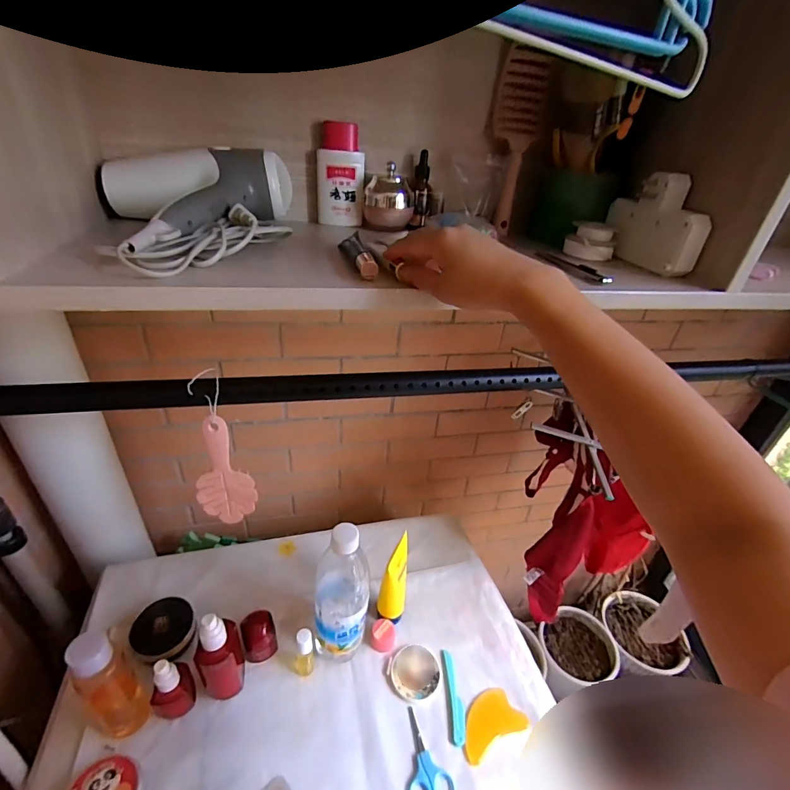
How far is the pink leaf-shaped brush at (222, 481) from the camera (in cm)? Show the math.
Edge pixels: (204, 419), (250, 514)
Real span parallel to the image plane ≈ 13.4 cm
Apparent span = √((250 − 204)² + (514 − 419)²) = 106 px
Focal length ≈ 410 px
Depth = focal length × real span / apparent span = 410 × 13.4 / 106 = 51.8 cm
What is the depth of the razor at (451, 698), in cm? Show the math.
Edge pixels: (449, 652), (460, 748)
Real span parallel to the image plane ≈ 12.5 cm
Apparent span = √((460 − 449)² + (748 − 652)²) = 97 px
Depth = focal length × real span / apparent span = 410 × 12.5 / 97 = 52.8 cm
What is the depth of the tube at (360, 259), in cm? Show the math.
Edge pixels: (345, 238), (375, 279)
Real span parallel to the image plane ≈ 5.2 cm
Apparent span = √((375 − 345)² + (279 − 238)²) = 51 px
Depth = focal length × real span / apparent span = 410 × 5.2 / 51 = 41.8 cm
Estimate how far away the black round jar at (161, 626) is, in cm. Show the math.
Edge pixels: (167, 596), (167, 659)
Real span parallel to the image plane ≈ 8.3 cm
Apparent span = 659 − 596 = 63 px
Depth = focal length × real span / apparent span = 410 × 8.3 / 63 = 54.0 cm
